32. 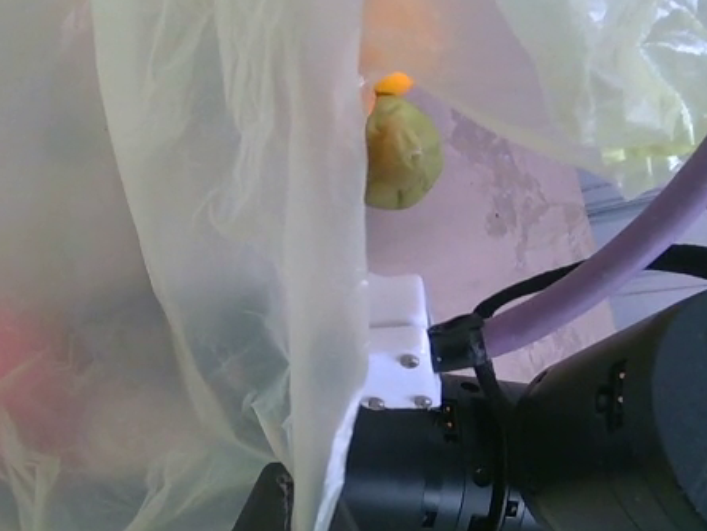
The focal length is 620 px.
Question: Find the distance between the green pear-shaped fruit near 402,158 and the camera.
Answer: 0.379 m

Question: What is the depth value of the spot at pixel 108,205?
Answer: 0.279 m

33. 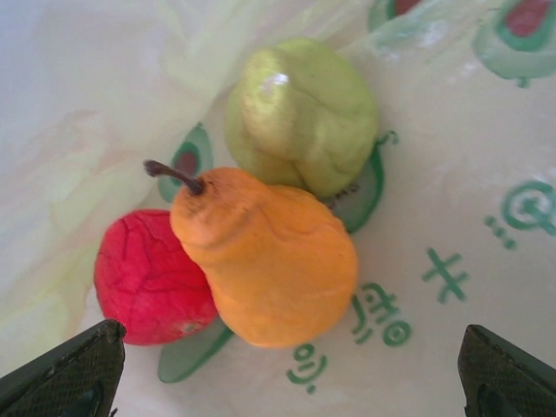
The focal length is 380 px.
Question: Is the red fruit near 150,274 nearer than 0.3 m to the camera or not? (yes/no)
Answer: Yes

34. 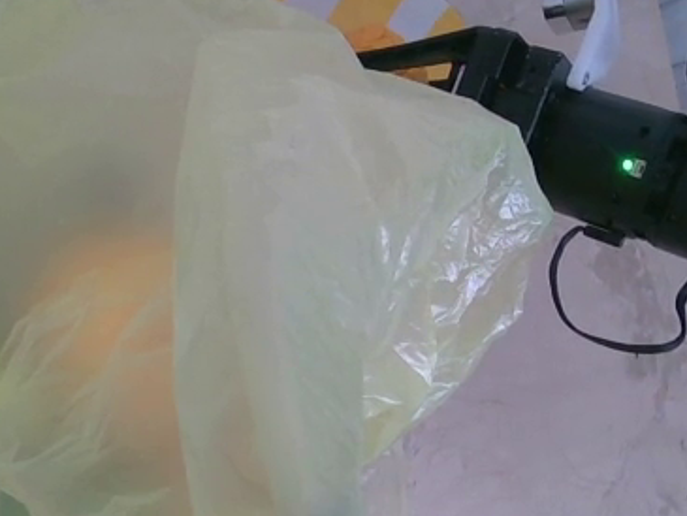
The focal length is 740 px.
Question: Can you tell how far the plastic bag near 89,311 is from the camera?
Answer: 0.261 m

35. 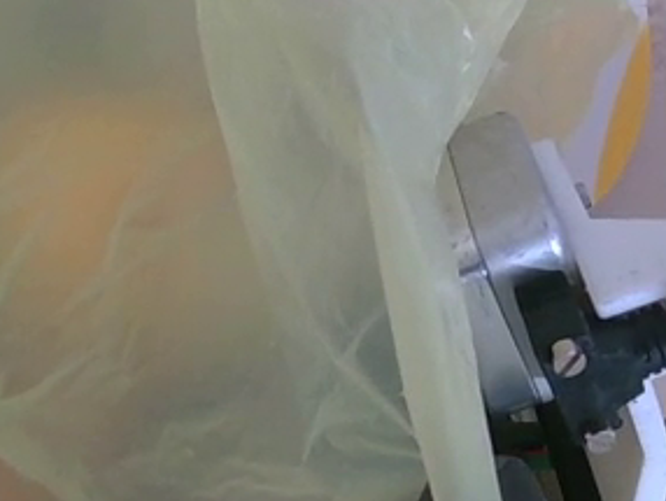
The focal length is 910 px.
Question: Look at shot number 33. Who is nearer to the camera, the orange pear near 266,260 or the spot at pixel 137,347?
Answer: The orange pear near 266,260

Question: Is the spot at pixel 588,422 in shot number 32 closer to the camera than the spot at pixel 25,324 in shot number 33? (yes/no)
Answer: Yes

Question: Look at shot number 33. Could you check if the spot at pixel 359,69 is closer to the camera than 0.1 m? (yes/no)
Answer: No

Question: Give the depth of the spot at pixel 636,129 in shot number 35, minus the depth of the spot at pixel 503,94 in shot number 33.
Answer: 0.286 m

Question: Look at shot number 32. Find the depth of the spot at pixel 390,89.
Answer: 0.401 m

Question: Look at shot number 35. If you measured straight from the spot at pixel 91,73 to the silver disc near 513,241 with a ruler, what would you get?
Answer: 0.177 m

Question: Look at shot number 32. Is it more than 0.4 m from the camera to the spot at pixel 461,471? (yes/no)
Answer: No

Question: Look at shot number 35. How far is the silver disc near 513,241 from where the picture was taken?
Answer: 0.144 m

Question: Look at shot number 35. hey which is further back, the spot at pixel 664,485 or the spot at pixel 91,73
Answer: The spot at pixel 91,73

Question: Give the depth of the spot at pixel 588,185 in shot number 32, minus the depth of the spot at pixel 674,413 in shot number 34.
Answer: 0.117 m

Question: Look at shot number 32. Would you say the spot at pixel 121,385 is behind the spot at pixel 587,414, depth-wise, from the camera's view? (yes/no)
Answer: Yes

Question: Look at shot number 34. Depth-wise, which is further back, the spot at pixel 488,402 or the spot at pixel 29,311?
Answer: The spot at pixel 488,402

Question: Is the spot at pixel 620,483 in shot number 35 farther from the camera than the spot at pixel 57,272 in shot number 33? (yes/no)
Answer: No

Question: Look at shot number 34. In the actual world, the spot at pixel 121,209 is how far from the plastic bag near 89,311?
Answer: 0.043 m

